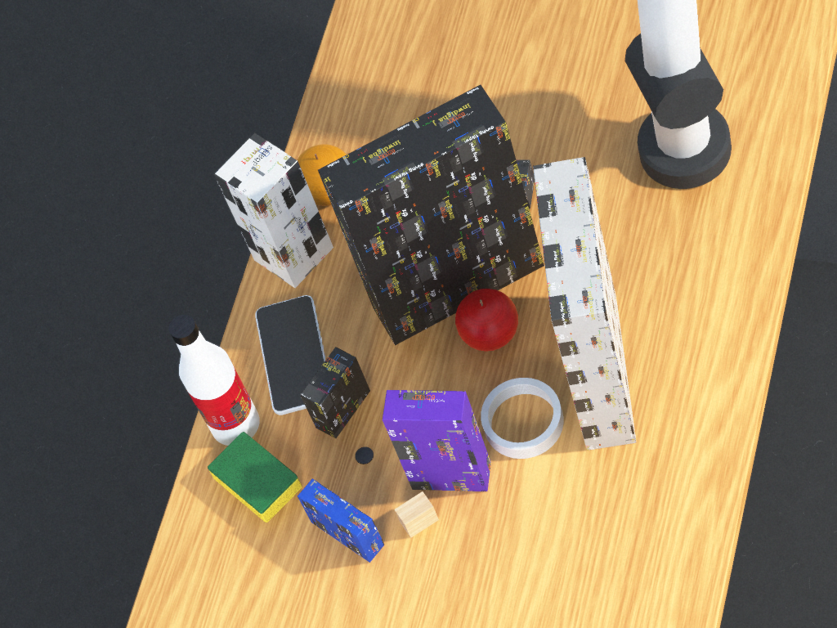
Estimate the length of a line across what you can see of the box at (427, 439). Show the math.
Actual span ≈ 10.6 cm
Opposite edges: (391, 439), (483, 441)
Span in the image = √((483 - 391)² + (441 - 439)²) = 92 px
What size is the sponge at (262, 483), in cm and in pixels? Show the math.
Actual span ≈ 9.8 cm
Opposite edges: (224, 450), (286, 503)
Span in the image = √((286 - 224)² + (503 - 450)²) = 82 px
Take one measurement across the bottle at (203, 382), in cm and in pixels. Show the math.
Actual span ≈ 5.9 cm
Opposite edges: (187, 391), (233, 366)
Span in the image = √((233 - 187)² + (391 - 366)²) = 52 px
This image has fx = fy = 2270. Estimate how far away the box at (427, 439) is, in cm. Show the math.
Depth = focal length · actual span / span in the image = 2270 · 10.6 / 92 = 261.5 cm
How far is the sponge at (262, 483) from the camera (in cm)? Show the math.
Depth = focal length · actual span / span in the image = 2270 · 9.8 / 82 = 271.3 cm
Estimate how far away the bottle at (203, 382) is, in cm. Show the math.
Depth = focal length · actual span / span in the image = 2270 · 5.9 / 52 = 257.6 cm
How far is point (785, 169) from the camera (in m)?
2.734
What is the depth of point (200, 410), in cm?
262.4
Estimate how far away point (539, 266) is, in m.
2.725
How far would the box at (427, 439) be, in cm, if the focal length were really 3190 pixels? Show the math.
Depth = focal length · actual span / span in the image = 3190 · 10.6 / 92 = 367.5 cm
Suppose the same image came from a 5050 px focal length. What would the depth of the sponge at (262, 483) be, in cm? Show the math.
Depth = focal length · actual span / span in the image = 5050 · 9.8 / 82 = 603.5 cm
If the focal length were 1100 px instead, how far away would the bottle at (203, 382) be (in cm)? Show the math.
Depth = focal length · actual span / span in the image = 1100 · 5.9 / 52 = 124.8 cm
